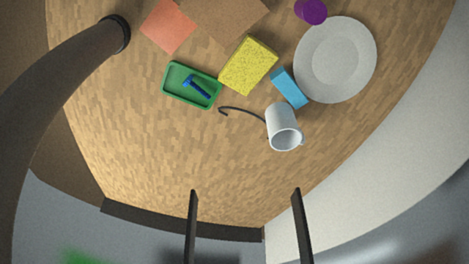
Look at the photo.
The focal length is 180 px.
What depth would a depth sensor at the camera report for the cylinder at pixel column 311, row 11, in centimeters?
Around 23.4 centimeters

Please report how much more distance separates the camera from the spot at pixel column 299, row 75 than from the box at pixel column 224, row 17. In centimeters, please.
Around 9.2 centimeters

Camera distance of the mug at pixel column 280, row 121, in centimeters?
Around 37.5 centimeters

